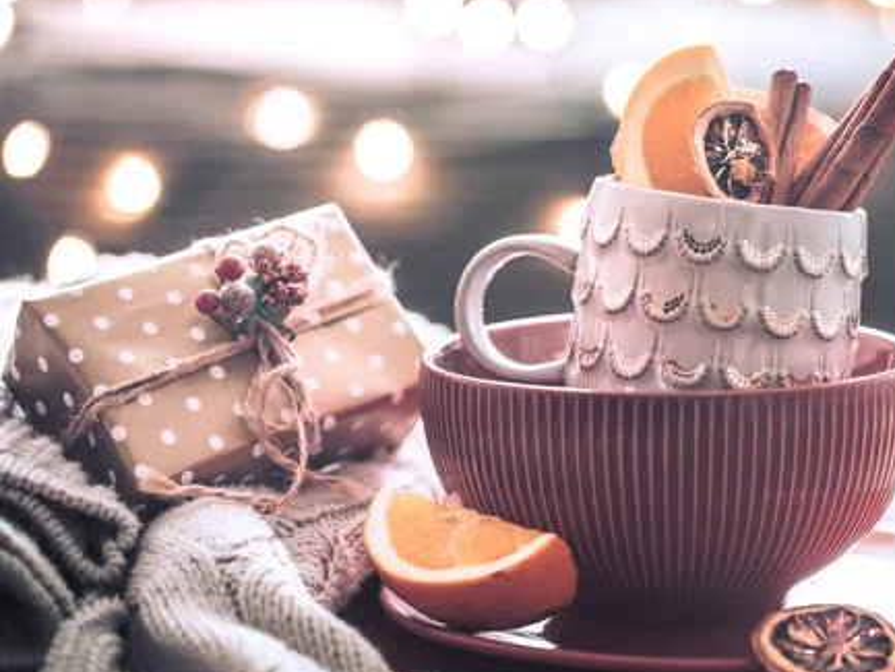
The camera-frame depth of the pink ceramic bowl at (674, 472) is 59.7 centimeters.
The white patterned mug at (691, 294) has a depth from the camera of 61.3 centimeters.
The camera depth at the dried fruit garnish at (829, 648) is 58.1 centimeters.
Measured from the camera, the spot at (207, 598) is 58.9 centimeters away.
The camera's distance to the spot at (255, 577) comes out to 59.5 centimeters.
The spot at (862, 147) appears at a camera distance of 61.9 centimeters.
